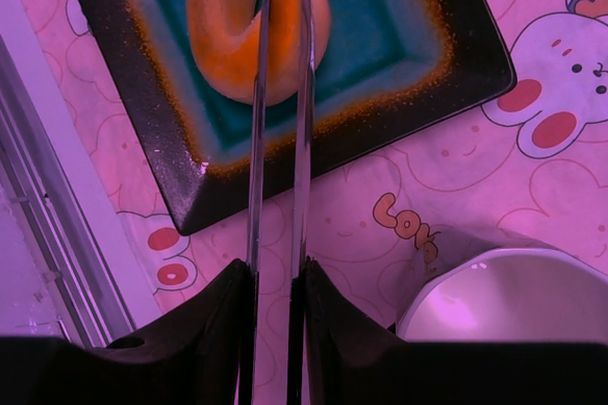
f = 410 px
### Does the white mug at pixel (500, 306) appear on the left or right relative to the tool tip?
Right

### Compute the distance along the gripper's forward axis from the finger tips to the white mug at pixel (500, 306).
2.9cm

